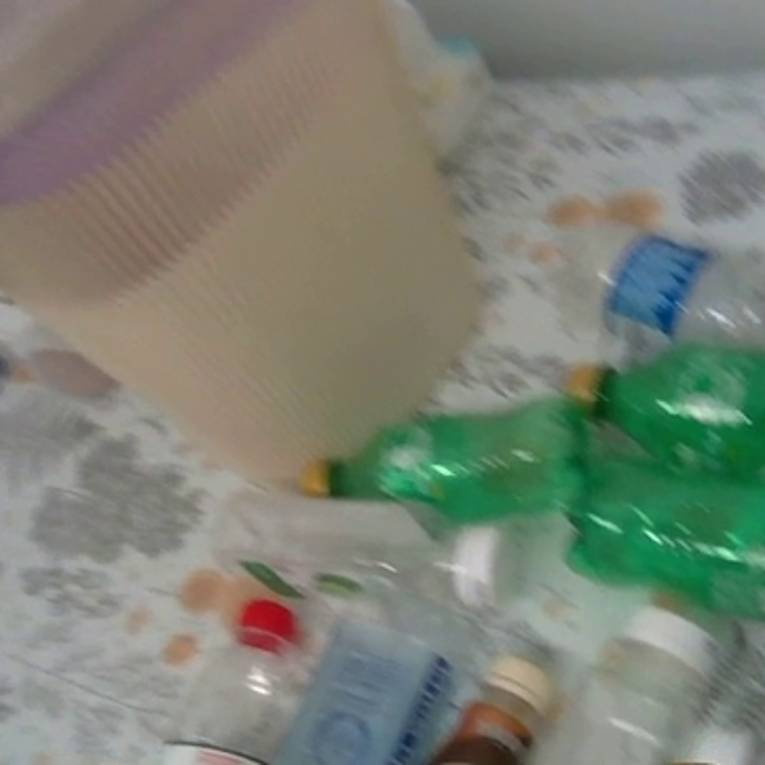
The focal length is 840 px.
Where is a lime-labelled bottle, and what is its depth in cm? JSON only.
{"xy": [484, 465], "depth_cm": 42.4}
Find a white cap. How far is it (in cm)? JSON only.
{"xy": [658, 628], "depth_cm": 34.9}
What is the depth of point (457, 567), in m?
0.398
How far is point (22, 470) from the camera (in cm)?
65.4
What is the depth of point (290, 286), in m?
0.397
